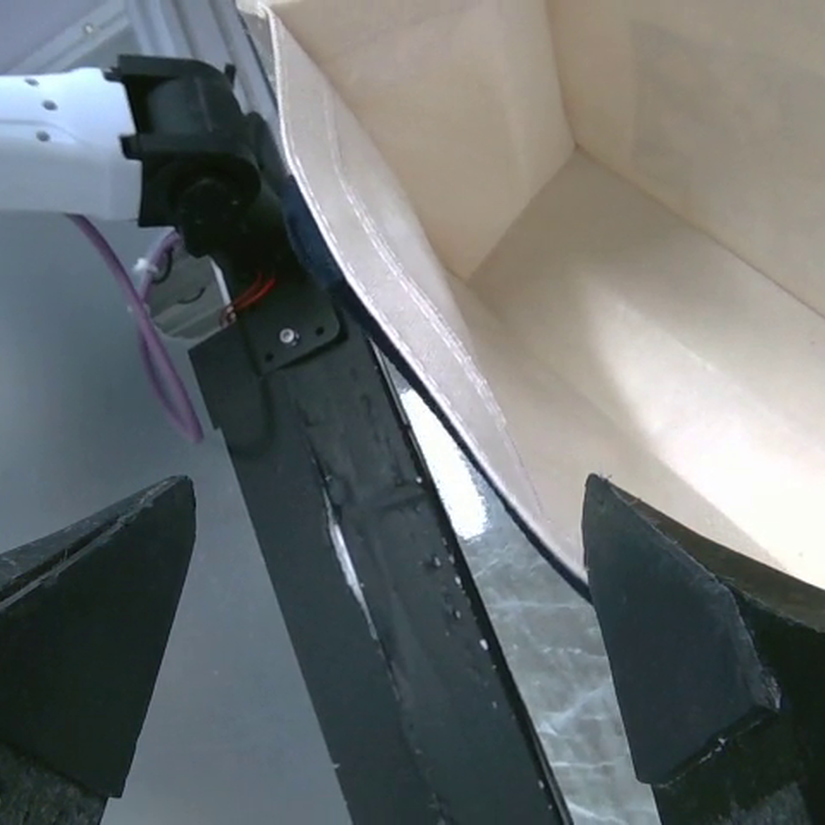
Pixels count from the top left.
**In order to align with the canvas bag seen at <638, 227>, should the arm translate left or right?**
right

**how far till the fingertips are even with the canvas bag seen at <638, 227>
(in mm) Digits only.**
265

